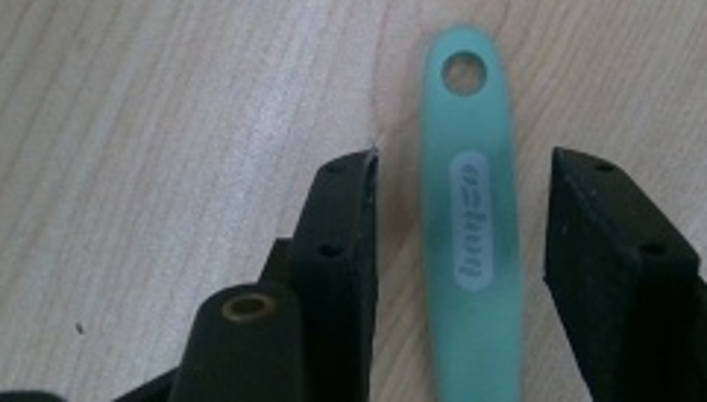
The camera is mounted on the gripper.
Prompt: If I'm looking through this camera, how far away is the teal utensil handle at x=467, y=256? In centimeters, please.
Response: 11.4 cm

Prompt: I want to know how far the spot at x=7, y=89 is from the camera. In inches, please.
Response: 4.9 in

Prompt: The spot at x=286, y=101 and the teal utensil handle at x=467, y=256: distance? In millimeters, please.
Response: 44 mm

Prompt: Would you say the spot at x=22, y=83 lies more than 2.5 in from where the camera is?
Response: Yep

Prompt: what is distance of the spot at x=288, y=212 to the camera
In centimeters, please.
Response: 12.3 cm

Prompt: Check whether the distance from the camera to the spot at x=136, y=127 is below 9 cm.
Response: Nope

